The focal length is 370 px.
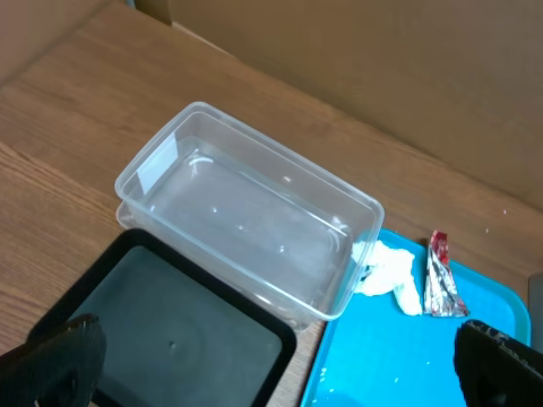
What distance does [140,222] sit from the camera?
48.9 cm

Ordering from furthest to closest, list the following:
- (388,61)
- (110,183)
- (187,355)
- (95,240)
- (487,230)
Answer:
(487,230), (388,61), (110,183), (95,240), (187,355)

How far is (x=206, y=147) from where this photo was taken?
59.1 cm

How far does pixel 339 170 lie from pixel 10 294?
512 mm

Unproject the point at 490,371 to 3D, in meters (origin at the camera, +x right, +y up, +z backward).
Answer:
(0.049, -0.037, -0.079)

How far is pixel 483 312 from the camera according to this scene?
0.570 meters

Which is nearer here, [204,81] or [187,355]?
[187,355]

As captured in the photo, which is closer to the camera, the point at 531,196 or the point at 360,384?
the point at 360,384

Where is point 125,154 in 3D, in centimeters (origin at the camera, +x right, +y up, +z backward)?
(-22.9, 7.7, -57.9)

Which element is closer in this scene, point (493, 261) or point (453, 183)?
point (493, 261)

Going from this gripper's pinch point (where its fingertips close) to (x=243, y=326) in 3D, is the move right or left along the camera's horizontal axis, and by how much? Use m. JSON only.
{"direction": "left", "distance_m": 0.038}

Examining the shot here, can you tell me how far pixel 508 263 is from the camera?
628 mm

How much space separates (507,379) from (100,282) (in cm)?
49.2

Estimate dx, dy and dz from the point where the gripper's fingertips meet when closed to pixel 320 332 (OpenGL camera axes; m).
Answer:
(0.067, -0.145, -0.412)

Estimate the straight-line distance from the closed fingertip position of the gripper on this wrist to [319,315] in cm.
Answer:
34.0

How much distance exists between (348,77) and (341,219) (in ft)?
0.883

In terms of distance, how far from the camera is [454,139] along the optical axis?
65.6 cm

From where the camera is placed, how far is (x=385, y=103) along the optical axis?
0.664m

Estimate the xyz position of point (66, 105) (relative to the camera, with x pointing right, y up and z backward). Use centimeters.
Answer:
(-33.1, 15.8, -59.9)

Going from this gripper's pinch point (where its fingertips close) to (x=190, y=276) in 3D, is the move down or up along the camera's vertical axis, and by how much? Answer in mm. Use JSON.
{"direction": "down", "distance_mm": 65}

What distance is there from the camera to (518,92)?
0.538 meters

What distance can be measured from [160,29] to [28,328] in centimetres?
56.6

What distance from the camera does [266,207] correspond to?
580mm

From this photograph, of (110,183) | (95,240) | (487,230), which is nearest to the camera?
(95,240)

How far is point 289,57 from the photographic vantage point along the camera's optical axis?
2.237ft

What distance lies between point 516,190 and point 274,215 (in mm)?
477

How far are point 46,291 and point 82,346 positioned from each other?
458mm
